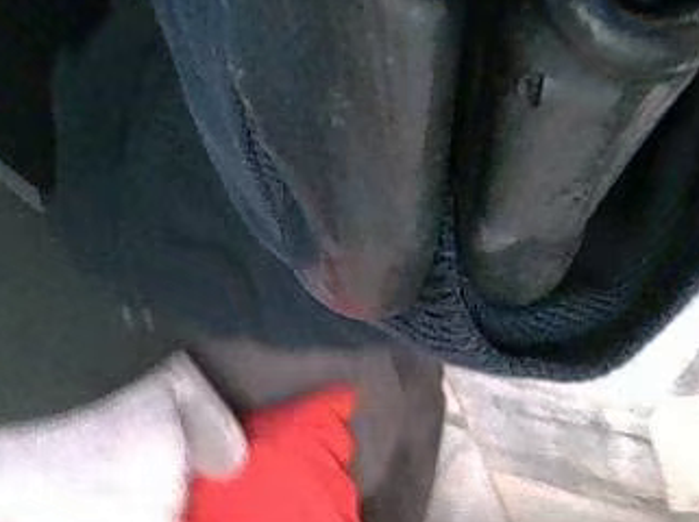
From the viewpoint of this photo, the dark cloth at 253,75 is 6.4 centimeters away.
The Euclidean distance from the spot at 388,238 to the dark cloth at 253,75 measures 1.7 centimeters.
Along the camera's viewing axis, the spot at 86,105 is 35.0 centimeters out.
